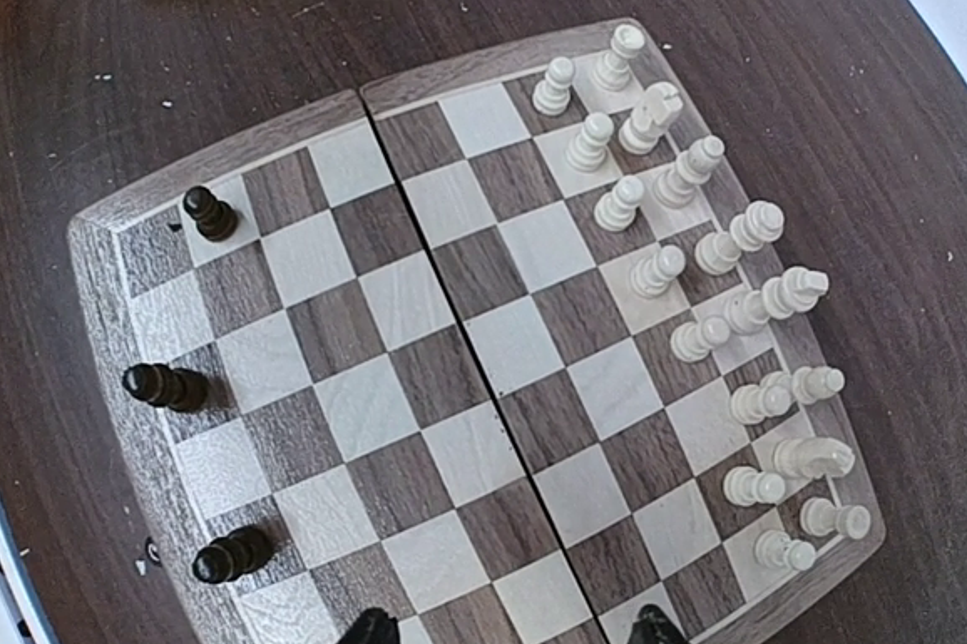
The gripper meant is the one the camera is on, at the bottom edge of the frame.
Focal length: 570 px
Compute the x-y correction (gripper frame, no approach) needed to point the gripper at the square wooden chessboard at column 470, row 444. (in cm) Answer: left by 1.4 cm and down by 3.0 cm
